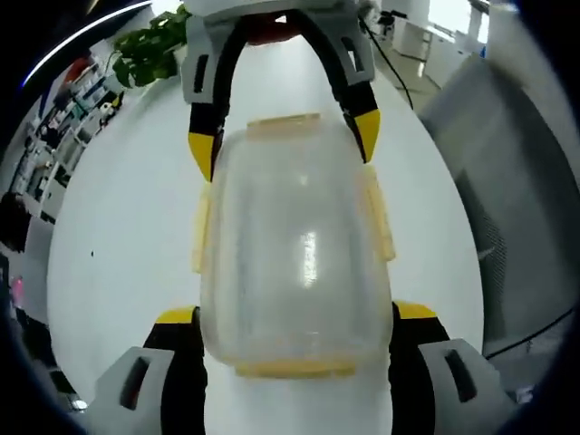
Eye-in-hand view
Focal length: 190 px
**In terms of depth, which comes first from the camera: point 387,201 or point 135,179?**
point 387,201

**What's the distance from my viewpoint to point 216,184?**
About 13.0 cm.

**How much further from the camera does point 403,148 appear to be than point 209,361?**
By about 7.8 cm.

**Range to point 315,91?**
27.6 cm, roughly.

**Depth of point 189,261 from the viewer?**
Close to 17.8 cm.

